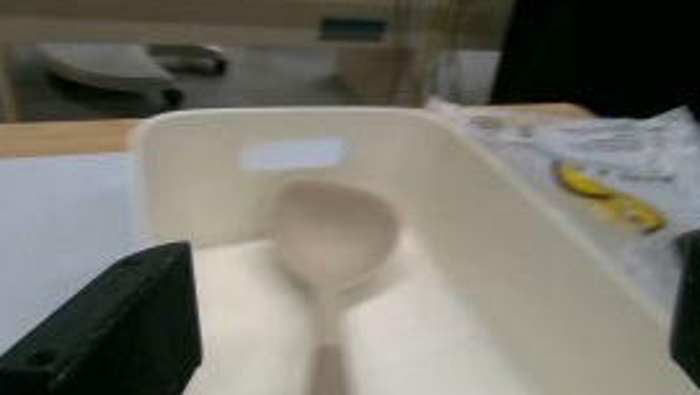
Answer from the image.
Question: Between the spoon at column 329, row 311 and the spot at pixel column 148, row 287, how far is it? Answer in mm.
Answer: The spoon at column 329, row 311 lies at a distance from the spot at pixel column 148, row 287 of about 249mm.

Question: Where along the depth axis is the spot at pixel column 383, row 331, counting from the camera? Answer in mm.
Answer: The distance between the camera and the spot at pixel column 383, row 331 comes out to 331mm.

Question: Is distance camera to the spoon at column 329, row 311 smaller than 200mm? Reply YES or NO.
Answer: NO

Question: please estimate depth for the spot at pixel column 445, row 40
Answer in mm.
Answer: The distance between the lens and the spot at pixel column 445, row 40 is 1795mm.

Question: Camera-wise, the spot at pixel column 27, row 393 or the spot at pixel column 200, row 380, which is closer?
Answer: The nearer to the camera, of the spot at pixel column 27, row 393 and the spot at pixel column 200, row 380, is the spot at pixel column 27, row 393.

Question: Ranking the spot at pixel column 148, row 287 and the spot at pixel column 471, row 42 by distance from the camera, which comes out farther?
Answer: As for the spot at pixel column 148, row 287 and the spot at pixel column 471, row 42, the farther away is the spot at pixel column 471, row 42.

